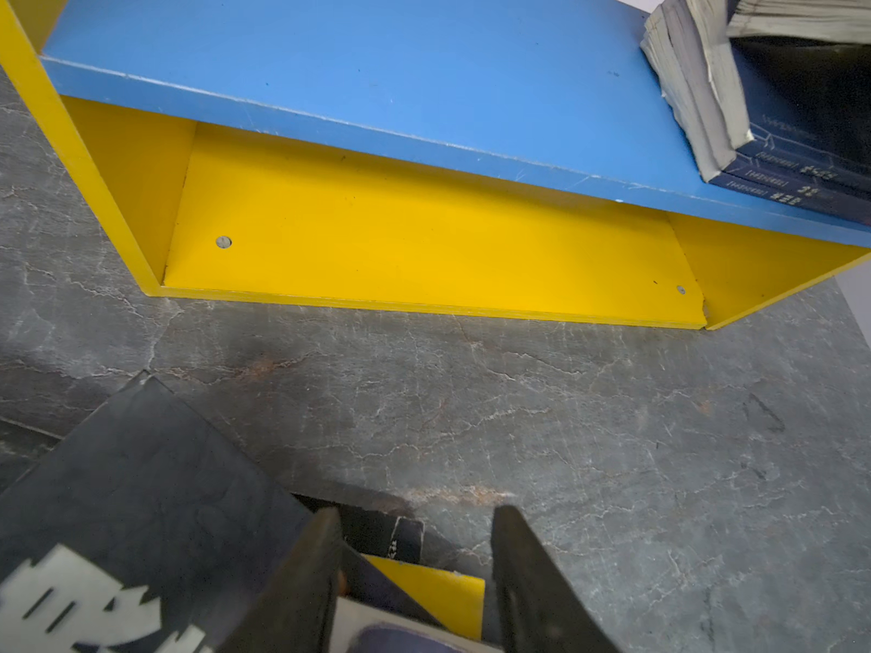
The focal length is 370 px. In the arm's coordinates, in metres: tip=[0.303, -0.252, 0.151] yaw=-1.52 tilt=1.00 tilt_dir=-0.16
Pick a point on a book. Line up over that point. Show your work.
Book: at (129, 549)
Where the gripper would land: (331, 535)
Error right in the picture ≈ -0.079 m
Error up in the picture ≈ -0.004 m
Picture right, in the arm's axes = (cos(yaw), sin(yaw)) = (cos(-1.52), sin(-1.52)) = (0.051, -0.999)
Picture up, in the arm's axes = (-sin(yaw), cos(yaw)) = (0.999, 0.051)
Move = error right * picture right + error up * picture up = -0.079 * (0.051, -0.999) + (-0.004) * (0.999, 0.051) = (-0.008, 0.079) m
Goal = tip + move = (0.303, -0.252) + (-0.008, 0.079) = (0.295, -0.173) m
Length of the move = sqrt((-0.008)^2 + 0.079^2) = 0.079 m
Lined up before the move (within 0.02 m)? 0.079 >= 0.02, so no
